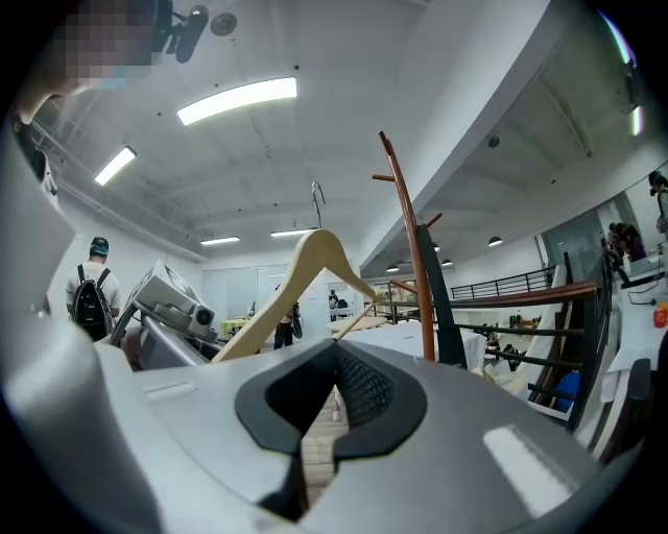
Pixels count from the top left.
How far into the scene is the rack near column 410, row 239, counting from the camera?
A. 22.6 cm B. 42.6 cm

B. 42.6 cm

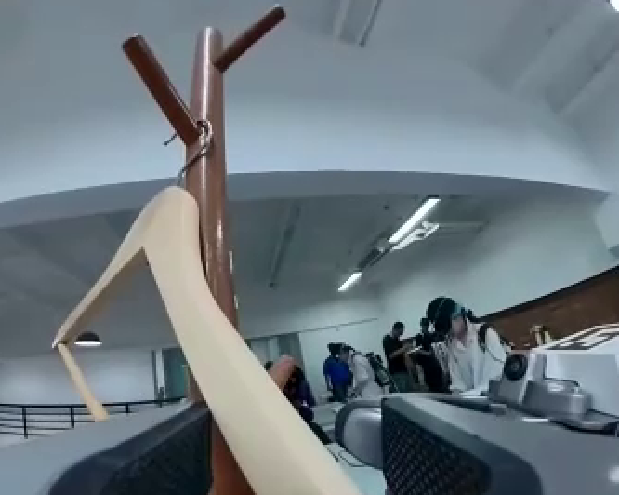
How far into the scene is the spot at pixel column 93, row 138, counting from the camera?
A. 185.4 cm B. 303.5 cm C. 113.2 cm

C. 113.2 cm

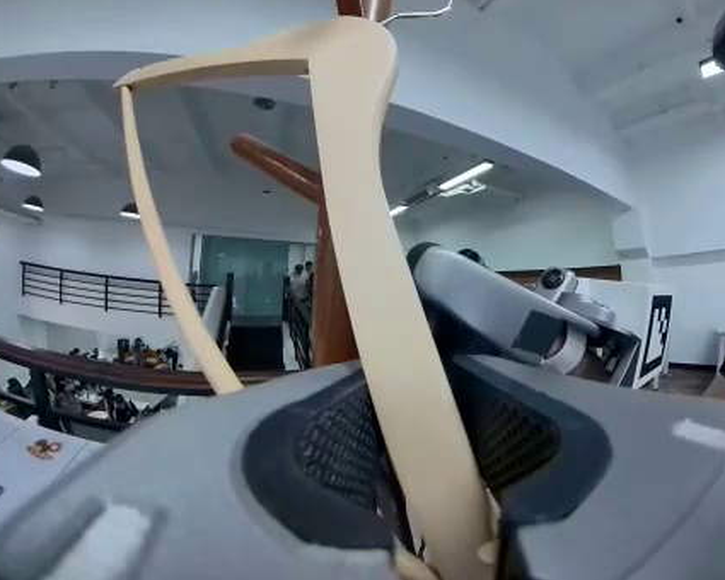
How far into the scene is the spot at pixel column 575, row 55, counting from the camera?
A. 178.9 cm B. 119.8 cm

B. 119.8 cm

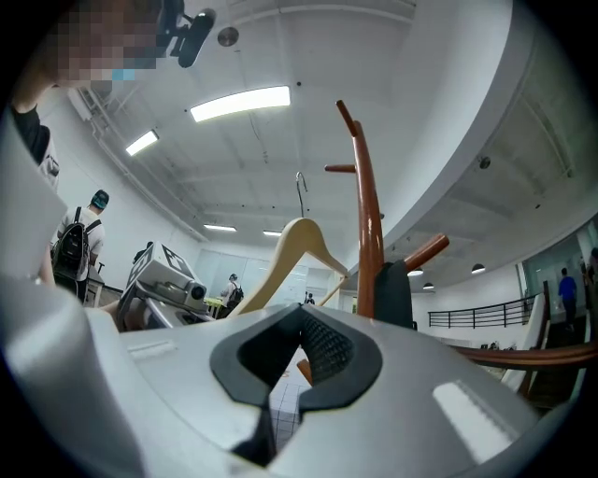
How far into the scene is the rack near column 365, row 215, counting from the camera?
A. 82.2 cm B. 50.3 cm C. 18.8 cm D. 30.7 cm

C. 18.8 cm

